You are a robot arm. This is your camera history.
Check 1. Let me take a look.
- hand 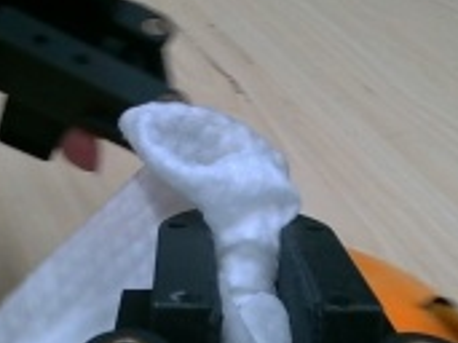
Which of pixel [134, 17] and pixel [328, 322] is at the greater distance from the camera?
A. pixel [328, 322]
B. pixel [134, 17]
B.
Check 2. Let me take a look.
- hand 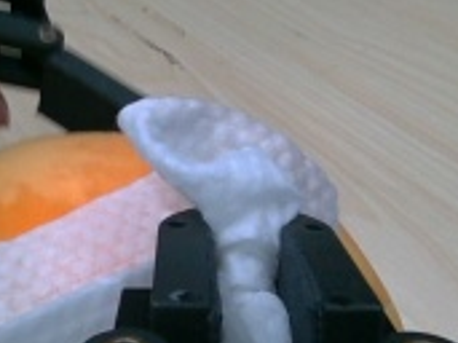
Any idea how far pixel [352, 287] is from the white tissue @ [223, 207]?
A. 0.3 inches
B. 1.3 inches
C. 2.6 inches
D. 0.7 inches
B.
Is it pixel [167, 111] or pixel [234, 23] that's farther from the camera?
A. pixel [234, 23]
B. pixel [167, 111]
A.
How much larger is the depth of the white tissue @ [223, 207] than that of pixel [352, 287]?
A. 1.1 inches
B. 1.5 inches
A.
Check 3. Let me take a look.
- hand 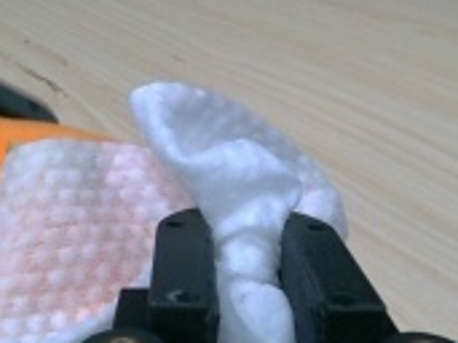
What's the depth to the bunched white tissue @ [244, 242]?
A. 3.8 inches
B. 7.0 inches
A.
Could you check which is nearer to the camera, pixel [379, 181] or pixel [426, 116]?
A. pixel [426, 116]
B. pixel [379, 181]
B.
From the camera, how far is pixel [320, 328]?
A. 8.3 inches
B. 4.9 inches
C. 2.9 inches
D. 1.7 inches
C.
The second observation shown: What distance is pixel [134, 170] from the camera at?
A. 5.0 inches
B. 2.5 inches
A.
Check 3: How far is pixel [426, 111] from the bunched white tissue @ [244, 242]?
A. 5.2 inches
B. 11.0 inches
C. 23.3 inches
B.
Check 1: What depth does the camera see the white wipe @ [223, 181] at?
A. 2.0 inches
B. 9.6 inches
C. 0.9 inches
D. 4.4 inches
D.
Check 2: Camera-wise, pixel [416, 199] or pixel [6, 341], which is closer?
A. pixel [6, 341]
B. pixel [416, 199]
A.
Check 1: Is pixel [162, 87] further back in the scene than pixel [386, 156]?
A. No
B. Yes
A.
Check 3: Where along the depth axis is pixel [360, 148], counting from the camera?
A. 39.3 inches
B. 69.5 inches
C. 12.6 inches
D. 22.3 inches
C.
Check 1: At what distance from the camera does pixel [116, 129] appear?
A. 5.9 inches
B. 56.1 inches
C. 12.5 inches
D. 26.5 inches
A.
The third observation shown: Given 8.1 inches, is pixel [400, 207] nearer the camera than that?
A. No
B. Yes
A.
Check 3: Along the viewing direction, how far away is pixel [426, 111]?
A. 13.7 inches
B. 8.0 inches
A.
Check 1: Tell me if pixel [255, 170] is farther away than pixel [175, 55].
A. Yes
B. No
B.
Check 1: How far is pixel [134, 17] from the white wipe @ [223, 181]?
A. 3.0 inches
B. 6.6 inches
A.
